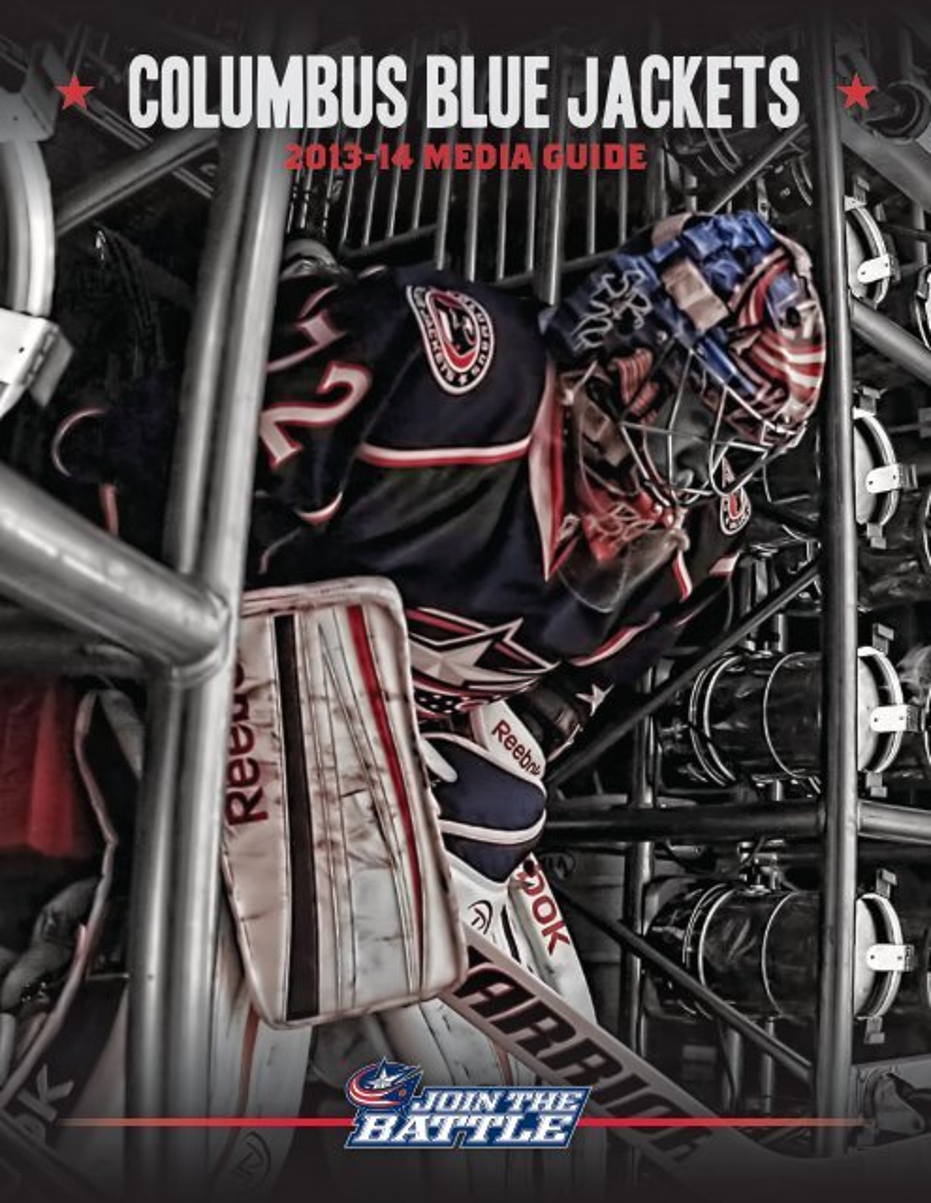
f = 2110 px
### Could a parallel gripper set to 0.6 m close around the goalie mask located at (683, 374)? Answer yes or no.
Yes

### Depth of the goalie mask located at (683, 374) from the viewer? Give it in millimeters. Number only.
1966

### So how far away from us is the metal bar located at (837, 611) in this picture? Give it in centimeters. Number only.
213.9

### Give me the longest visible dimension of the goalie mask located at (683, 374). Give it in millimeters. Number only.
389

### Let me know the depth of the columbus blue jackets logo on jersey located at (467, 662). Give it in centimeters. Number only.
212.6

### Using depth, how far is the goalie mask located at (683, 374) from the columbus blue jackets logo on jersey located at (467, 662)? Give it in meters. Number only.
0.374

